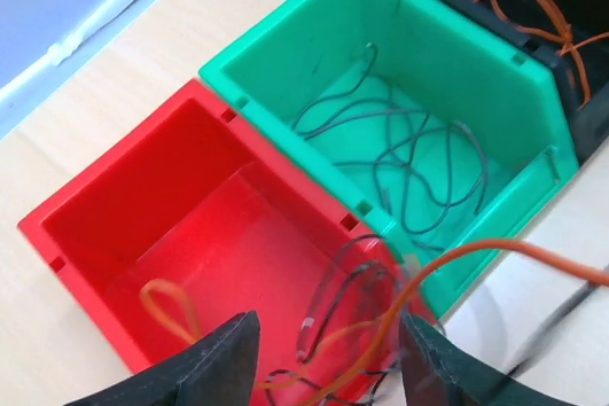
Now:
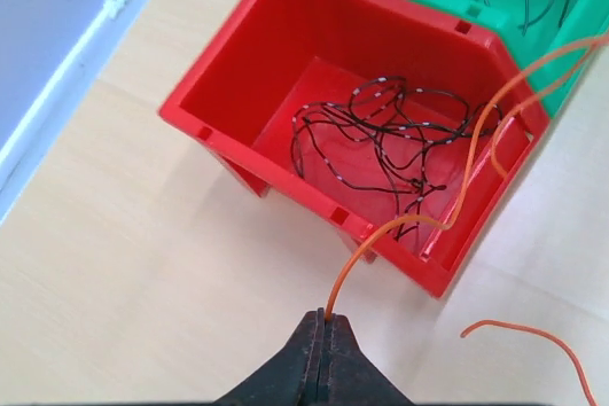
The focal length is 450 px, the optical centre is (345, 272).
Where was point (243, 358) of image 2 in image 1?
out of view
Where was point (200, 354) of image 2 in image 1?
out of view
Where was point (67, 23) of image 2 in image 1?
[0, 63]
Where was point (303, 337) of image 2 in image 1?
on the gripper
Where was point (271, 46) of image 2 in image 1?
[175, 166]
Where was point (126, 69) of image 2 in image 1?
[48, 128]
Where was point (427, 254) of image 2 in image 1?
out of view
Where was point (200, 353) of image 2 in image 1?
out of view
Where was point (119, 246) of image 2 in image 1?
out of view
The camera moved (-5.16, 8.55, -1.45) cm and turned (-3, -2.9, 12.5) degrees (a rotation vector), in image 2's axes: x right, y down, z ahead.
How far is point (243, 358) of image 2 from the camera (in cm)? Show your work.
In image 1: out of view, so can't triangulate
Depth by eye: about 28.5 cm
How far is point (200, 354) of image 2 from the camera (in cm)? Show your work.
In image 1: out of view, so can't triangulate
Depth by eye: about 29.2 cm
